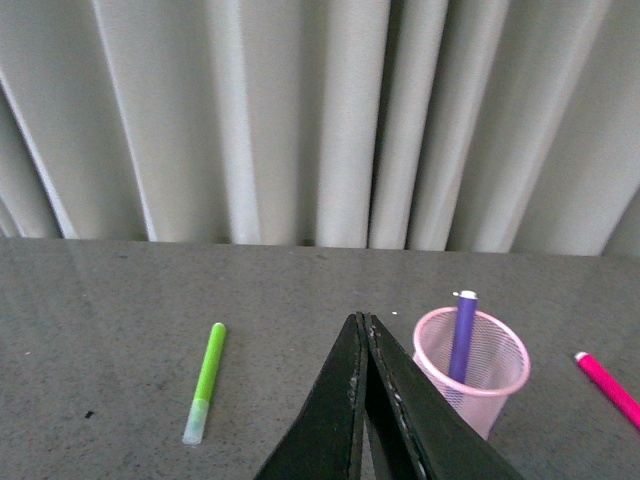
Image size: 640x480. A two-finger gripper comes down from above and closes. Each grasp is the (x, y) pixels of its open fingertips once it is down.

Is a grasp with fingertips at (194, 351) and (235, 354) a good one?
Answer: Yes

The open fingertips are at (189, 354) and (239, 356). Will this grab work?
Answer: Yes

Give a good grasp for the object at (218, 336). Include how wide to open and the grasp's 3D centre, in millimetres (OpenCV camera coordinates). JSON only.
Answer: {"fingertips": [[191, 378], [226, 379]], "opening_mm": 35, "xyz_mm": [-111, 133, 398]}

